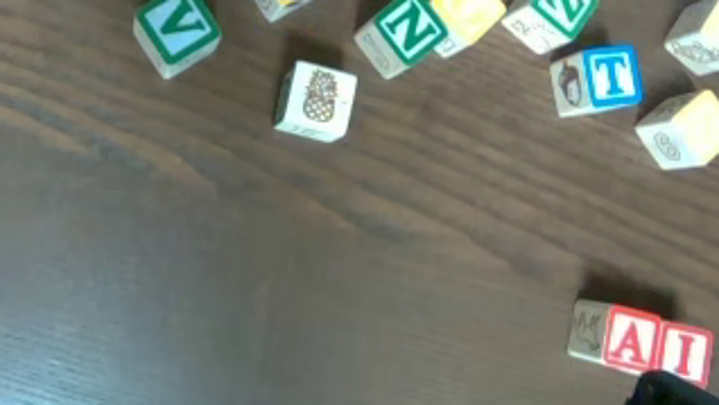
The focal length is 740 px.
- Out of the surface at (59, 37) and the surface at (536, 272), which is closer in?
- The surface at (59, 37).
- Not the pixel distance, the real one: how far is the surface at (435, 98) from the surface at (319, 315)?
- About 0.128 m.
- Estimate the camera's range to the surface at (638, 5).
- About 0.434 m.
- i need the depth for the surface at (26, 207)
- About 0.328 m.
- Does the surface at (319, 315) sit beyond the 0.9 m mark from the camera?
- No.
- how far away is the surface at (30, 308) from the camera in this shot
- About 0.327 m.
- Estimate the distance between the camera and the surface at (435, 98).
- About 0.393 m.
